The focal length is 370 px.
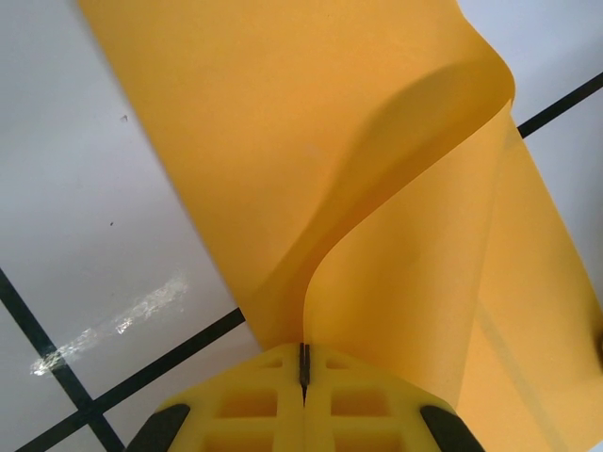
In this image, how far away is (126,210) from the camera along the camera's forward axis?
0.303ft

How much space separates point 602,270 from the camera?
0.12 m

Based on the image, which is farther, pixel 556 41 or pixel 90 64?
pixel 556 41

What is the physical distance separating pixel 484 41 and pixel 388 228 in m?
0.06

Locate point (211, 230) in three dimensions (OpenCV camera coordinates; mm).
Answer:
(-23, 1, 96)

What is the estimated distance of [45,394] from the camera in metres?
0.09

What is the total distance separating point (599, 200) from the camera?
115mm

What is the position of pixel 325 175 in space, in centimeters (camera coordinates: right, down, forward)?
(0.7, -1.4, 10.0)

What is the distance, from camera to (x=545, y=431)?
0.363 ft

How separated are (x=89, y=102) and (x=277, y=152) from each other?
4.8 centimetres

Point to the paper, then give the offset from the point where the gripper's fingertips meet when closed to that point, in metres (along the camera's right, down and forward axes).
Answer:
(284, 141), offset (-0.006, -0.057, 0.004)

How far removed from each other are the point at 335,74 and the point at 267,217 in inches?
1.69

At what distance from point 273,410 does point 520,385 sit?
0.08 m

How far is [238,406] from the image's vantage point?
70mm

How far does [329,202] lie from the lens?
0.10 m

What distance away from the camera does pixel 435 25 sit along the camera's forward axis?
0.348ft
